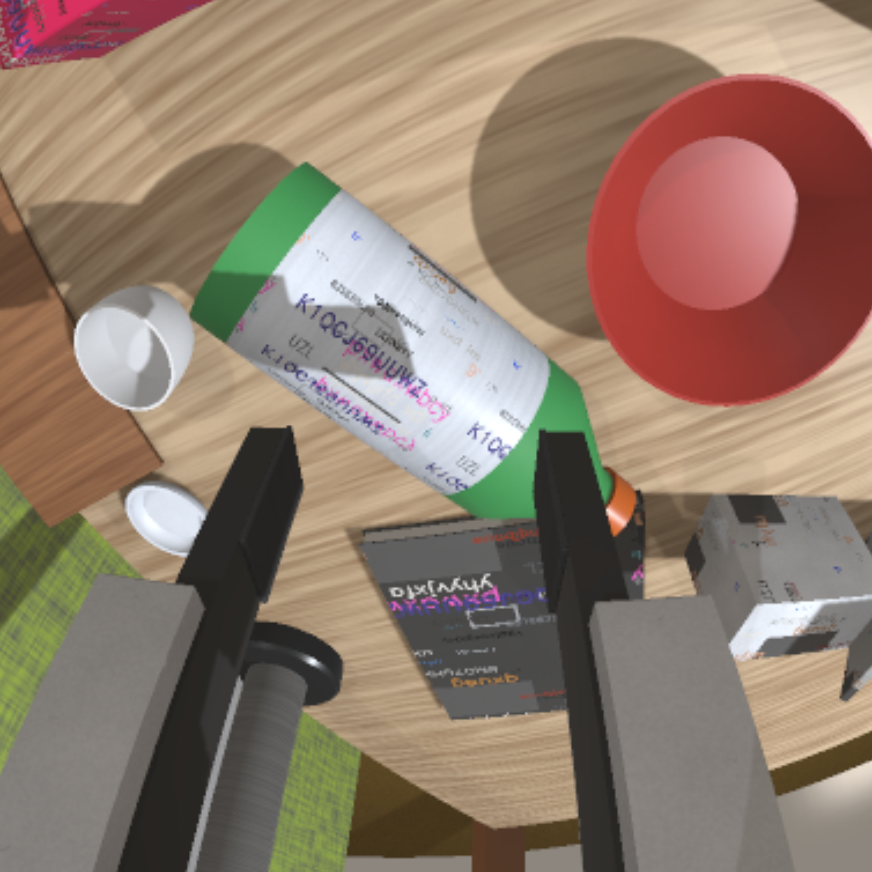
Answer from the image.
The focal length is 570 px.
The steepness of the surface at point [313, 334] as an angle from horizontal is 8°.
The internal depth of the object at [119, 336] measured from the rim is 22 mm.
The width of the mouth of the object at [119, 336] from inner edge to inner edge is 48 mm.
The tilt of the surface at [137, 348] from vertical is 90°.
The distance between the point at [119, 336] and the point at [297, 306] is 130 mm.
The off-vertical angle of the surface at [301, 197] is 26°.
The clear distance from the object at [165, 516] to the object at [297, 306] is 122 mm.
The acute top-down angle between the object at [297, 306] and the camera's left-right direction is 40°.
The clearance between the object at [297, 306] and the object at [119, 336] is 29 mm.
